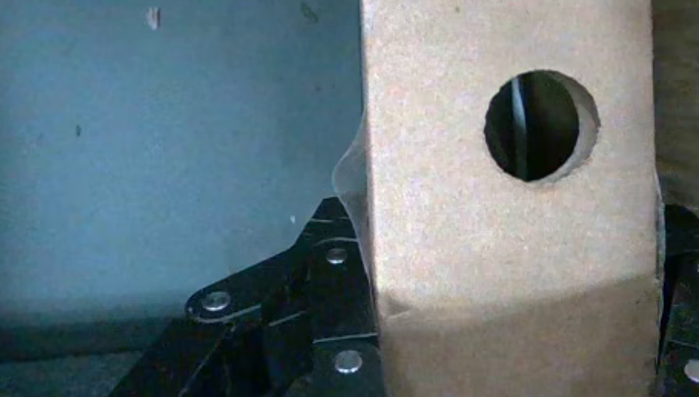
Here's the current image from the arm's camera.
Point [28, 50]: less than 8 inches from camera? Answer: no
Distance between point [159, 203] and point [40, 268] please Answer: 2.0 inches
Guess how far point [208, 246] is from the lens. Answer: 10.9 inches
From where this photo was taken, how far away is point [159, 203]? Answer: 10.8 inches
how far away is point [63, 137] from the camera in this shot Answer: 10.6 inches
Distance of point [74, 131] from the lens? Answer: 10.6 inches
